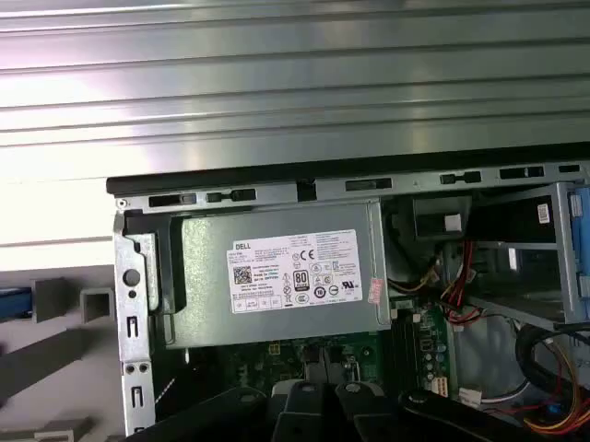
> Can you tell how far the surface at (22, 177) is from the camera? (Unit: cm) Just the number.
36.9
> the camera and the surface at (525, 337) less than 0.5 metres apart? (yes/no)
yes
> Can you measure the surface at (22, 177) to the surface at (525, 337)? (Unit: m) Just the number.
0.498
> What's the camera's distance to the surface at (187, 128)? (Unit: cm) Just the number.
37.5
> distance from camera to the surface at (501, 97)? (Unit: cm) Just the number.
38.5
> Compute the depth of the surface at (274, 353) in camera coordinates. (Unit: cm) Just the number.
34.9
